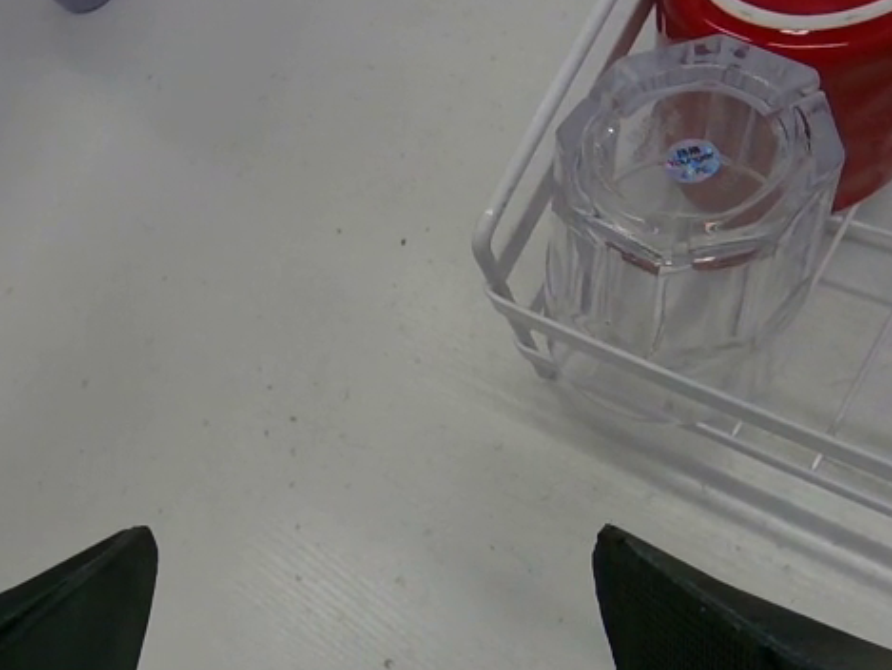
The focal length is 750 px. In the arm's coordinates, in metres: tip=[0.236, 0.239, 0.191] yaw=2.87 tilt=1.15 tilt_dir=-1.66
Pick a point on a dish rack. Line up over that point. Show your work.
Dish rack: at (862, 415)
Spot straight below the gripper: (534, 572)
Offset right in the picture ≈ 0.126 m
Offset up in the picture ≈ 0.056 m
Picture right, in the arm's axes = (cos(yaw), sin(yaw)) = (cos(2.87), sin(2.87)) = (-0.963, 0.268)
Picture up, in the arm's axes = (-sin(yaw), cos(yaw)) = (-0.268, -0.963)
Move = offset right * picture right + offset up * picture up = 0.126 * (-0.963, 0.268) + 0.056 * (-0.268, -0.963) = (-0.136, -0.020) m
New position = tip + move = (0.236, 0.239) + (-0.136, -0.020) = (0.100, 0.219) m
Distance to move = sqrt((-0.136)^2 + (-0.020)^2) = 0.137 m
Lined up already (within 0.02 m)? 0.137 >= 0.02, so no
